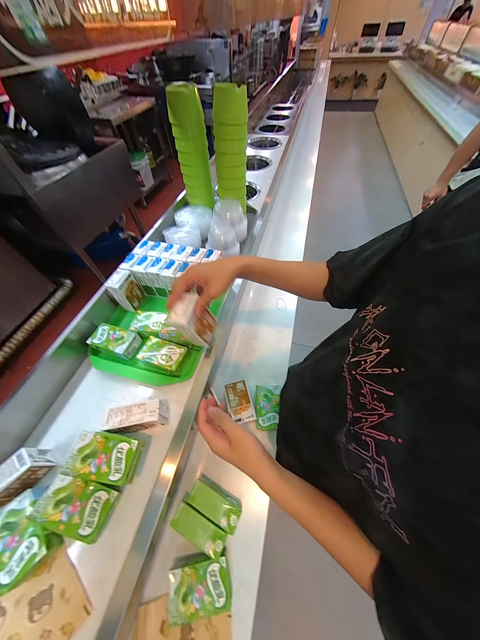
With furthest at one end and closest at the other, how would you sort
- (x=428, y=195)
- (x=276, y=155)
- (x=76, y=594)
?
(x=276, y=155)
(x=428, y=195)
(x=76, y=594)

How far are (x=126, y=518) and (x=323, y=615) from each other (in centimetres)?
151.6

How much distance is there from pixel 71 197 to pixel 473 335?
2.155 metres

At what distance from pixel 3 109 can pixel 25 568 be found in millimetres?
2671

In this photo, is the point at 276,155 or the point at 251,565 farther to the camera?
the point at 276,155

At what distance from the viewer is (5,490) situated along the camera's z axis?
0.349m

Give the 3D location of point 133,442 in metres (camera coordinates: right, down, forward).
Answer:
(-0.187, 0.215, 0.357)

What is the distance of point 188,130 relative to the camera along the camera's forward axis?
649mm

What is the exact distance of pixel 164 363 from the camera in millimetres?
478

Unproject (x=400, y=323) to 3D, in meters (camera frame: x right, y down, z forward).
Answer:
(0.173, 0.004, 0.219)

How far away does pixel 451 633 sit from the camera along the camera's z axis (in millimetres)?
148

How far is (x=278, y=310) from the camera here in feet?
2.452

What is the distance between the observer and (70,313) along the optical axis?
1.756m

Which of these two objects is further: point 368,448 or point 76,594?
point 76,594

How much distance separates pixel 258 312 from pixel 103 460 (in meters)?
0.566

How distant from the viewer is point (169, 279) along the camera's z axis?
21.87 inches

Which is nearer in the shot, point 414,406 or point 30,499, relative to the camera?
point 414,406

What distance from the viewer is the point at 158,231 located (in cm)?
72.6

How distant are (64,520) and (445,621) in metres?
0.468

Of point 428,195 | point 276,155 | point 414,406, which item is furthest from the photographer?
point 276,155

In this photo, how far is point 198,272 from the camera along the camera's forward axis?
34.8 centimetres

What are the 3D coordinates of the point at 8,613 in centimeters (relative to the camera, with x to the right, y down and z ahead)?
(-35.0, 44.5, 30.7)

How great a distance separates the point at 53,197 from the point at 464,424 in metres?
2.095
